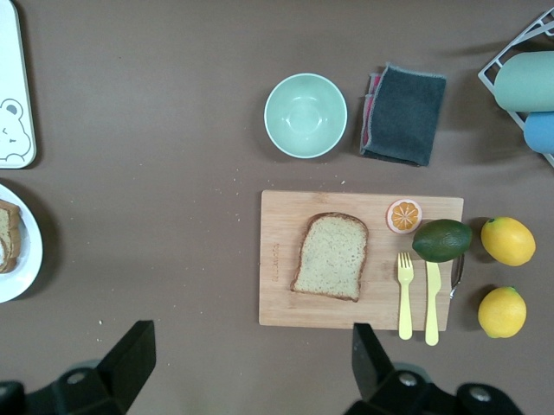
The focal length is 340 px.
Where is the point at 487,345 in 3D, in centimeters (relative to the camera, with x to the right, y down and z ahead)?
(37.8, 24.8, 60.1)

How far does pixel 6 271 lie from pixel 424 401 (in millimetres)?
684

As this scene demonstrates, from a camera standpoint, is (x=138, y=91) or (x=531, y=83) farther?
(x=138, y=91)

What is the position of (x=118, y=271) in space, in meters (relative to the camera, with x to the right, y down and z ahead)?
(-0.287, 0.112, 0.593)

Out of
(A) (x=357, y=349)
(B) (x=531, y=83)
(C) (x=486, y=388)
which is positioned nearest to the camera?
(C) (x=486, y=388)

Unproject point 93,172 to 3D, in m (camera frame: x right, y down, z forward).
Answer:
(-0.313, -0.062, 0.562)

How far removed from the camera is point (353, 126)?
21.23 inches

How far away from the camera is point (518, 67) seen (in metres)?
0.456

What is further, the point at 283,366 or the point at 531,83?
the point at 283,366

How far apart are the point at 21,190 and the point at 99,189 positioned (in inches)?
5.40

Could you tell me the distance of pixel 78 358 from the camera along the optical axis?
62.5cm

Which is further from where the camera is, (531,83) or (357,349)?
(531,83)

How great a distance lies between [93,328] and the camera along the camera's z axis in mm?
613

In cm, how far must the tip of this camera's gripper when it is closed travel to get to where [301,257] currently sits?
39.1

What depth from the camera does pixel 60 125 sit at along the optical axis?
1.802ft

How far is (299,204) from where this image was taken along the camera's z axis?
0.549 metres

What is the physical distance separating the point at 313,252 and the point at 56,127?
1.551ft

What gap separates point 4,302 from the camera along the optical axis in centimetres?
60.7

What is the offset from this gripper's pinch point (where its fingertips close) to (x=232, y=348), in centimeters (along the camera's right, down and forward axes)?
(-7.5, 19.8, 45.1)

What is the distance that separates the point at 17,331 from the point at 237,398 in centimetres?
42.9

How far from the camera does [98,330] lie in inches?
24.18

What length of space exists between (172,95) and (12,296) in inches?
17.25

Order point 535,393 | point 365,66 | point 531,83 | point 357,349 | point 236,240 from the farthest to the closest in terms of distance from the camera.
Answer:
point 535,393, point 236,240, point 365,66, point 531,83, point 357,349

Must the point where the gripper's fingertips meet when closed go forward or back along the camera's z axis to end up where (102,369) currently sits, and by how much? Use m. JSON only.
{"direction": "back", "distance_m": 0.050}

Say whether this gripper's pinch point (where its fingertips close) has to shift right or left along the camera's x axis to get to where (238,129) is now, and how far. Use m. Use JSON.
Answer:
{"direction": "left", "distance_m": 0.055}

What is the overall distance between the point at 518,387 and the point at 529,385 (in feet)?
0.066

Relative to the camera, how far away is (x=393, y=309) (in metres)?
0.578
